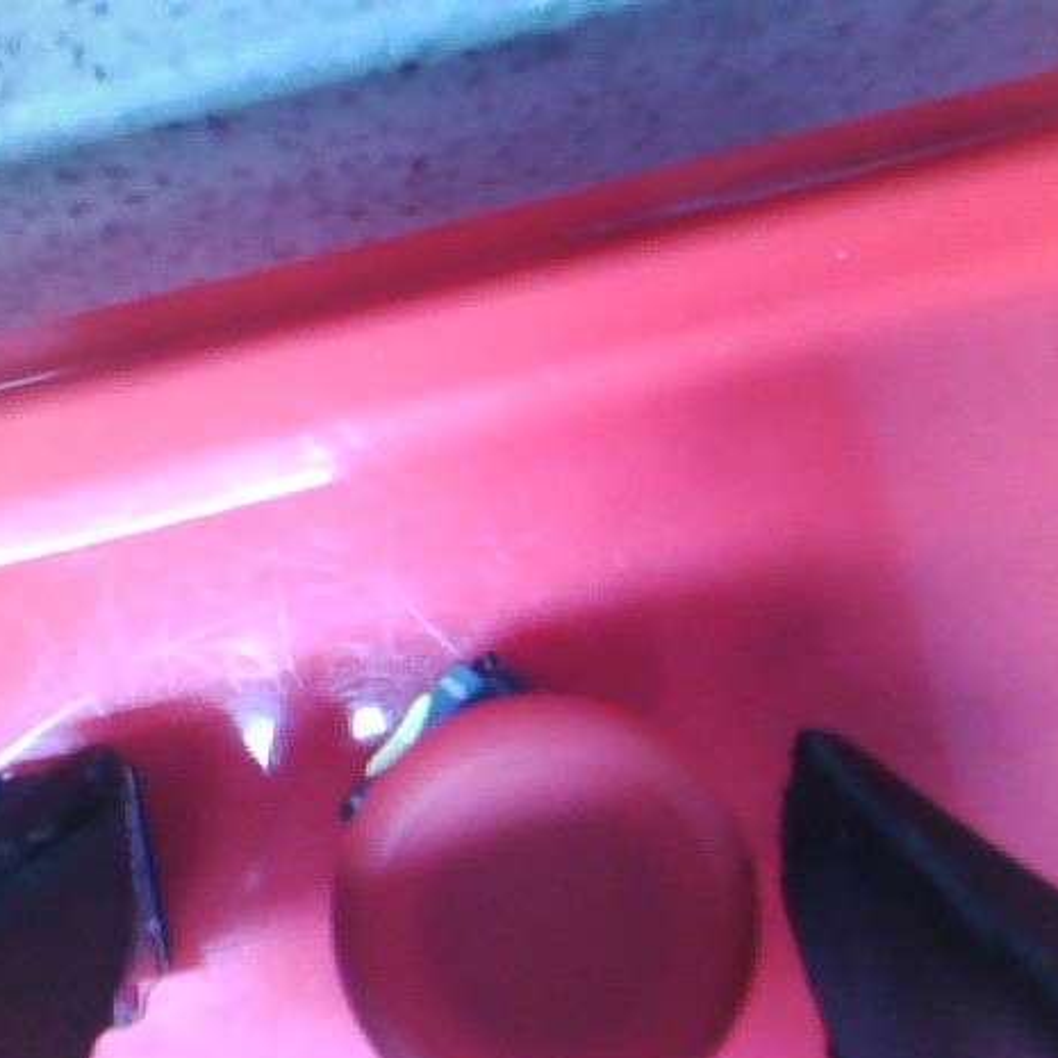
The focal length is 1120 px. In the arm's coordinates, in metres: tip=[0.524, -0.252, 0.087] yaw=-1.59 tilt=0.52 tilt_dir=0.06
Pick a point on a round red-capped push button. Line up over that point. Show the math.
Round red-capped push button: pixel (547, 915)
Going straight down, the gripper lands at: (480, 828)
Error right in the image ≈ 0.006 m
Error up in the image ≈ -0.005 m
Image right, in the arm's axes = (cos(yaw), sin(yaw)) = (cos(-1.59), sin(-1.59)) = (-0.019, -1.000)
Image up, in the arm's axes = (-sin(yaw), cos(yaw)) = (1.000, -0.019)
Move = error right × image right + error up × image up = 0.006 × (-0.019, -1.000) + (-0.005) × (1.000, -0.019) = (-0.005, -0.006) m
Goal = tip + move = (0.524, -0.252) + (-0.005, -0.006) = (0.519, -0.258) m
Length of the move = √((-0.005)² + (-0.006)²) = 0.008 m
Lined up already (within 0.02 m)? 0.008 < 0.02, so yes
